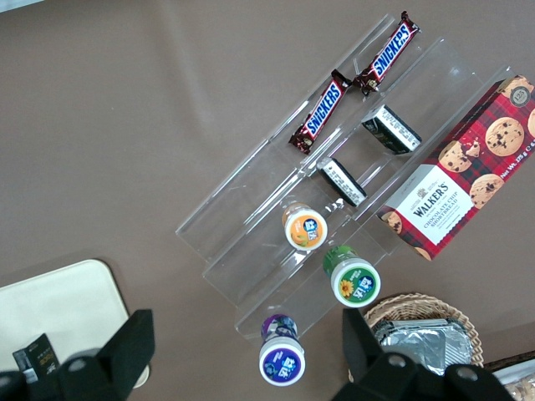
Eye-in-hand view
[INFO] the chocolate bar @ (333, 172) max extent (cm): 7.7
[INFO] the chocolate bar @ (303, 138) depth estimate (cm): 51.9
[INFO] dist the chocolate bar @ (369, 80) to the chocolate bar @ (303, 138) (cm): 13.1
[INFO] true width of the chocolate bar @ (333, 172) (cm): 2.9
